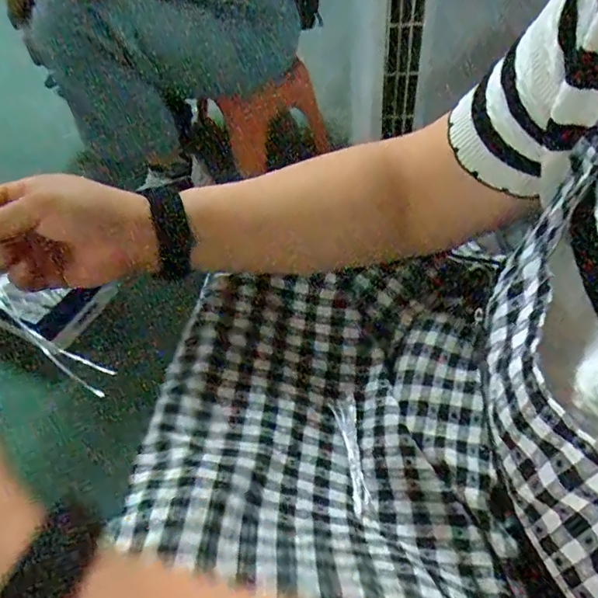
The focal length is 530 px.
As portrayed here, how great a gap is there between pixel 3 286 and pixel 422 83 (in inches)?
24.79

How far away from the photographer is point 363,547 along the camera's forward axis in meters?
0.320

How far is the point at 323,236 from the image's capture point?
1.422ft

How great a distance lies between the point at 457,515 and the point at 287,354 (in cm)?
16.3

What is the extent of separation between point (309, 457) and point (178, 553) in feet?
0.375

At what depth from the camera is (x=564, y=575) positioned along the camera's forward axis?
0.231 m

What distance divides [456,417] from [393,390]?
0.048 metres

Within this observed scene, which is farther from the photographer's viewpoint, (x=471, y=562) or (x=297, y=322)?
(x=297, y=322)

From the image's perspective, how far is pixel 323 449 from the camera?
383mm

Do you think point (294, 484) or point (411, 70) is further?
point (411, 70)

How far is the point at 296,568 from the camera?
291 mm

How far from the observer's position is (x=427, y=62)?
0.745 m

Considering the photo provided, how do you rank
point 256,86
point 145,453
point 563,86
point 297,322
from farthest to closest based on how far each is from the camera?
point 256,86 → point 297,322 → point 145,453 → point 563,86

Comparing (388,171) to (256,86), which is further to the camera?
(256,86)

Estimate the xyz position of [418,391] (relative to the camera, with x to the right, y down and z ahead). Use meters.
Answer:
(0.086, 0.066, 0.380)

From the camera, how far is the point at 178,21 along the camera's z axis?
774 mm

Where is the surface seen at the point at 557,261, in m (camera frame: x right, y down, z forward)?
(0.131, -0.019, 0.271)

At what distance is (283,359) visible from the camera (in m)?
0.413

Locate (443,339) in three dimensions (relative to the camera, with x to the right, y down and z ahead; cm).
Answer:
(10.9, 3.1, 40.3)

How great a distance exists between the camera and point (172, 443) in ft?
1.152

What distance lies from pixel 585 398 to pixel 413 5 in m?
0.615

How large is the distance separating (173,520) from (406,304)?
0.235 meters

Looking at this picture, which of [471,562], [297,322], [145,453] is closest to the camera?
[471,562]
